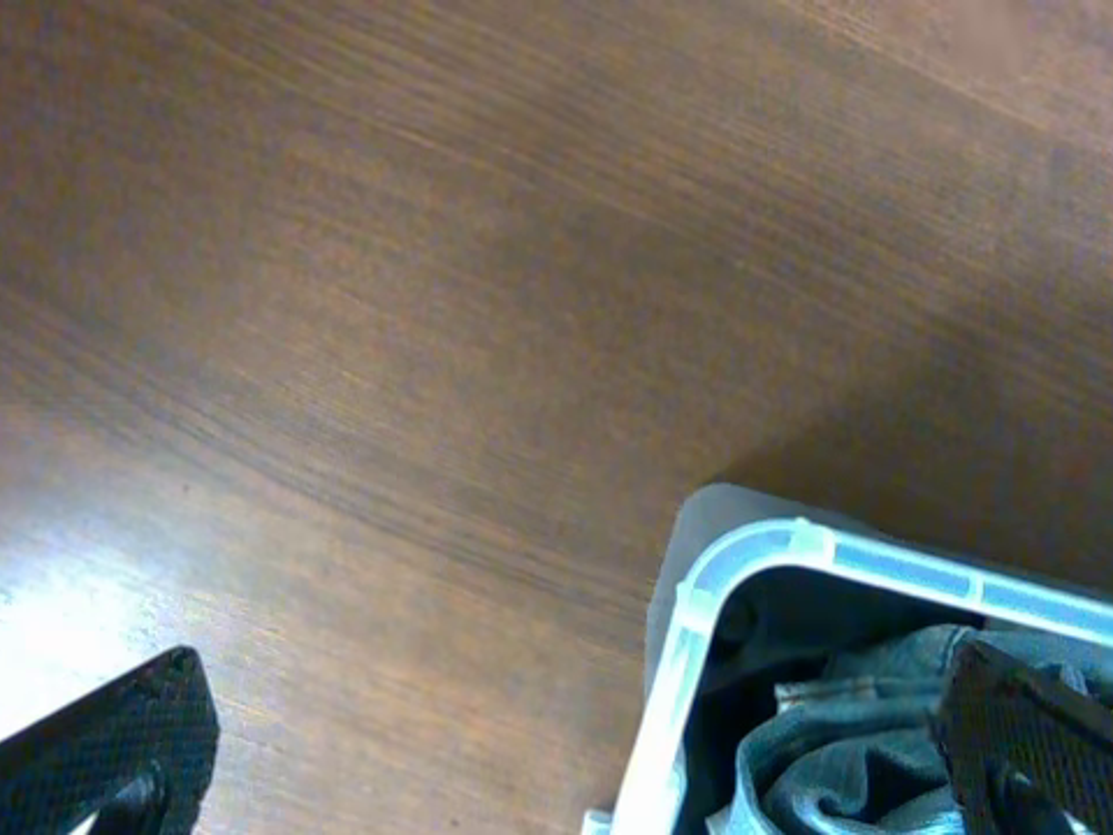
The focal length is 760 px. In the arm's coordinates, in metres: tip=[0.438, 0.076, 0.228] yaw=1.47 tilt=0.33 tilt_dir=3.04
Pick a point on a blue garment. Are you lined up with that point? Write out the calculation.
Blue garment: at (842, 773)
Spot straight below the gripper: (583, 428)
Offset right in the picture ≈ 0.072 m
Offset up in the picture ≈ -0.075 m
Picture right, in the arm's axes = (cos(yaw), sin(yaw)) = (cos(1.47), sin(1.47)) = (0.101, 0.995)
Picture up, in the arm's axes = (-sin(yaw), cos(yaw)) = (-0.995, 0.101)
Move = offset right · picture right + offset up · picture up = 0.072 · (0.101, 0.995) + (-0.075) · (-0.995, 0.101) = (0.082, 0.064) m
New position = tip + move = (0.438, 0.076) + (0.082, 0.064) = (0.520, 0.140) m
Distance to move = √(0.082² + 0.064²) = 0.104 m
Lined up (within 0.02 m)? 0.104 ≥ 0.02, so no
